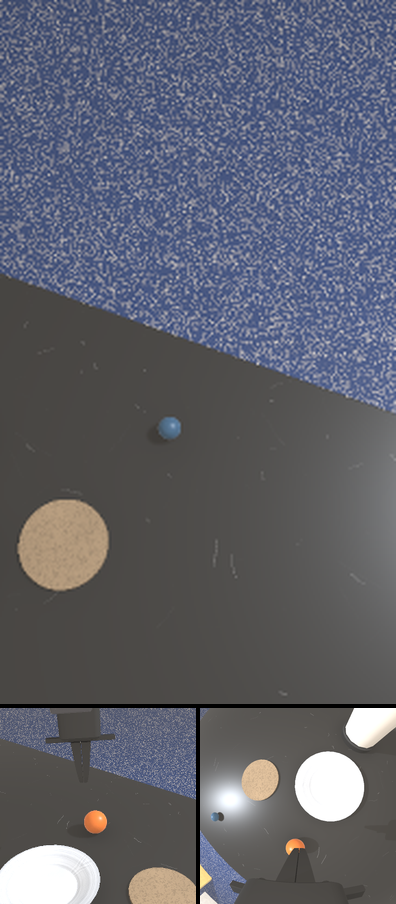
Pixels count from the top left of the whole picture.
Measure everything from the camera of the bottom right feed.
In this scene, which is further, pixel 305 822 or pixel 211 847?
pixel 211 847

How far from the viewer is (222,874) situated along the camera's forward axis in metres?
1.10

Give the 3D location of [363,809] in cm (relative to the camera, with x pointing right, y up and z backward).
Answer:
(14.6, -0.7, -21.9)

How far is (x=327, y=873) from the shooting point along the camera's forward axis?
9.36 inches

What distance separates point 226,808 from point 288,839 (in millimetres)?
185

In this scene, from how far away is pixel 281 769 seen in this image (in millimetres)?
236

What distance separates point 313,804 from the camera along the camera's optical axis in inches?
8.73

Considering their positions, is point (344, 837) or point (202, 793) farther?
point (202, 793)

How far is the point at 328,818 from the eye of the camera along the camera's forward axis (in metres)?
0.21

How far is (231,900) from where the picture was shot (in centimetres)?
113.8

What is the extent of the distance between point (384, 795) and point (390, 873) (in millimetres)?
244

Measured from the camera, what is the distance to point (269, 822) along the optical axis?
246mm

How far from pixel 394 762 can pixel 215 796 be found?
0.50 metres

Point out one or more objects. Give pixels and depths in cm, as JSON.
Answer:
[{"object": "ball", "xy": [294, 845], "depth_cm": 20.7}, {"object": "plate", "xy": [329, 786], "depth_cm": 22.2}, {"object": "coaster", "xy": [260, 779], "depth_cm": 23.9}]

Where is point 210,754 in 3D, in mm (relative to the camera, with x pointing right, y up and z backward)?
(-286, 165, -261)

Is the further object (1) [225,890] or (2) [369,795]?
(1) [225,890]

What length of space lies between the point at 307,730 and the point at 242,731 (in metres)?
0.19

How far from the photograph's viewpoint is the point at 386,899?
218 millimetres
